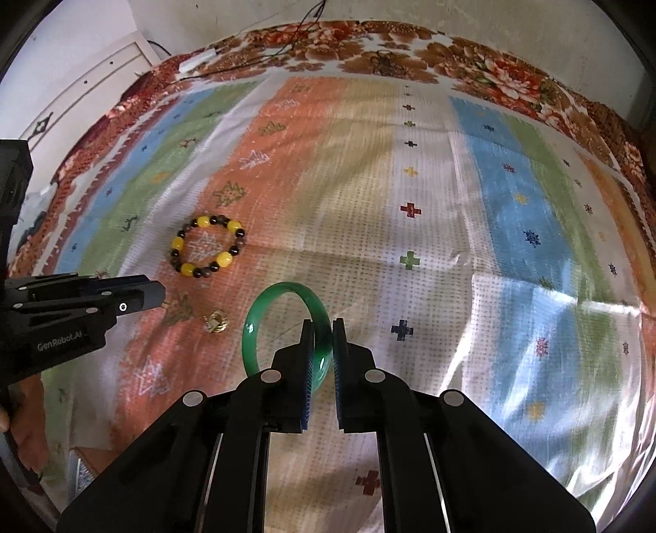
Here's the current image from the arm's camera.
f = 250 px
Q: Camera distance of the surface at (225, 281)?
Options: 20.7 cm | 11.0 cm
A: 20.7 cm
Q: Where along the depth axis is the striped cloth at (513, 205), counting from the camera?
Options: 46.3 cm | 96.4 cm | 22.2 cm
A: 22.2 cm
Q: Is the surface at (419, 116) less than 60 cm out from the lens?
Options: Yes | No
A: Yes
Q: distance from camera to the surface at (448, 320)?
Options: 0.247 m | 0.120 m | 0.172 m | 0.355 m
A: 0.172 m
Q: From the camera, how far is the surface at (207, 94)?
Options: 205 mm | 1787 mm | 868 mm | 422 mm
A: 422 mm
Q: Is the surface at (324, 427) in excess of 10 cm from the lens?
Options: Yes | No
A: Yes
